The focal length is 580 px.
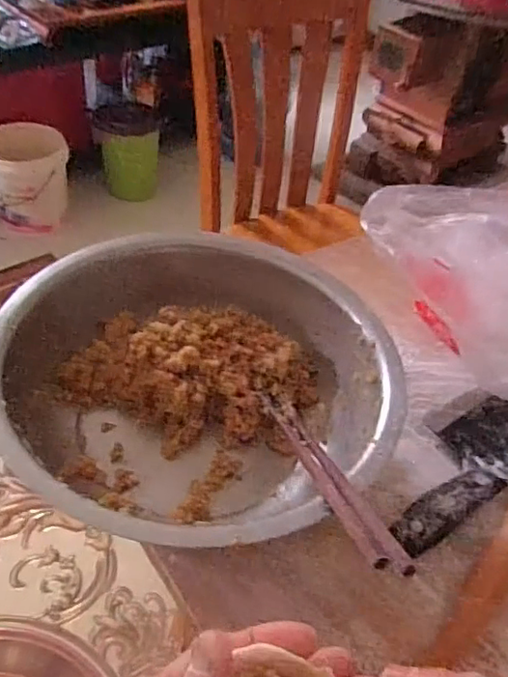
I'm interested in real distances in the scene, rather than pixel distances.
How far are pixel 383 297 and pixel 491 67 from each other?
6.011ft

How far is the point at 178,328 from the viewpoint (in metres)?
0.446

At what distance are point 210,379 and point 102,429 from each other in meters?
0.092

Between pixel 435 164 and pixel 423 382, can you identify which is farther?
pixel 435 164

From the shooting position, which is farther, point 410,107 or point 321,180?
point 410,107

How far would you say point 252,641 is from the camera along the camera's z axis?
23.4cm

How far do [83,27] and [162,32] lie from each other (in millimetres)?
282

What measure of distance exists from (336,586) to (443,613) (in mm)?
67

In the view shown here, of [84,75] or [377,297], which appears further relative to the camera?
[84,75]

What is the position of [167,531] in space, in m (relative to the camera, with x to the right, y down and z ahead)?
(-0.047, 0.106, 0.304)

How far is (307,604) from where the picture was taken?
36.1cm

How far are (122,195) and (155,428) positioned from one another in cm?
174.1

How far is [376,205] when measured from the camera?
1.902 feet

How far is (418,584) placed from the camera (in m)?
0.375

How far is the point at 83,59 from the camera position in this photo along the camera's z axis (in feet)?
6.226

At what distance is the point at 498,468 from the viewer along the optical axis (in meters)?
0.438

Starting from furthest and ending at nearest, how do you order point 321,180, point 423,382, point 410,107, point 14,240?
1. point 410,107
2. point 14,240
3. point 321,180
4. point 423,382

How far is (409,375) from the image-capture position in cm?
52.4

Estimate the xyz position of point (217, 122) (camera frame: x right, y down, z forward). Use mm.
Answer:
(-72, -412, 1153)

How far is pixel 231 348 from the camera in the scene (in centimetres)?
46.0

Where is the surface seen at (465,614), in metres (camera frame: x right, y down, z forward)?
(0.132, 0.173, 0.353)

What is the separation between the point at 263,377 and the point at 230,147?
2.821 ft

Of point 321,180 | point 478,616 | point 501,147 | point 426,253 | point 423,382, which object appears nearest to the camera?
point 478,616
